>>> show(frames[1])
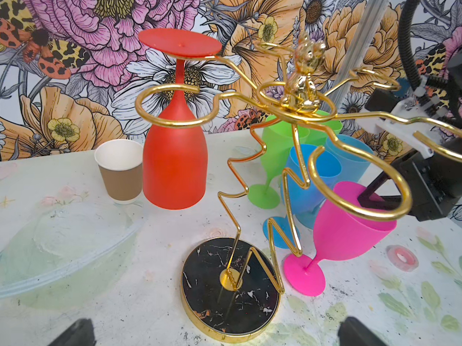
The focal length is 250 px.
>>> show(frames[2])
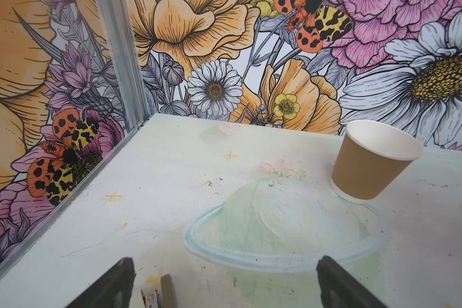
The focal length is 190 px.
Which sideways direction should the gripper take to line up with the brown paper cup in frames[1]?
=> left
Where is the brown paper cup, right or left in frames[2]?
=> right
